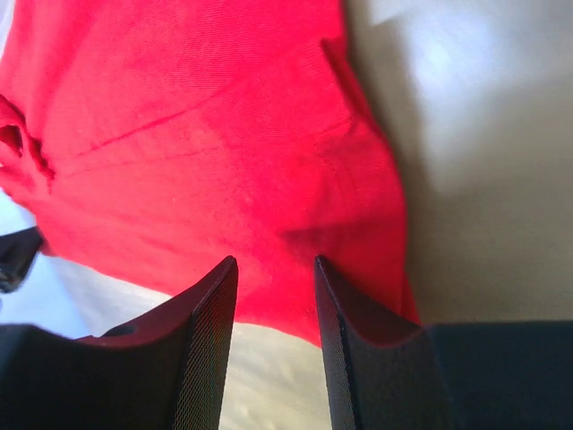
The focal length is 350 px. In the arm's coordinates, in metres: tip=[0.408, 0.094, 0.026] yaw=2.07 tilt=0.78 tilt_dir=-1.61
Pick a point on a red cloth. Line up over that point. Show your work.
Red cloth: pixel (185, 133)
Going straight down, the gripper lands at: (292, 251)
Offset right in the image: about -0.065 m
Offset up in the image: about 0.042 m
Image right, in the arm's axes = (cos(yaw), sin(yaw)) = (cos(2.07), sin(2.07)) = (-0.479, 0.878)
Image up, in the arm's axes = (-sin(yaw), cos(yaw)) = (-0.878, -0.479)
Move = offset right * image right + offset up * image up = -0.065 * (-0.479, 0.878) + 0.042 * (-0.878, -0.479) = (-0.006, -0.077) m
Target = tip + move = (0.408, 0.094) + (-0.006, -0.077) = (0.402, 0.017) m
Distance to move = sqrt((-0.006)^2 + (-0.077)^2) = 0.077 m
Lined up to begin with (within 0.02 m)? 0.077 >= 0.02, so no
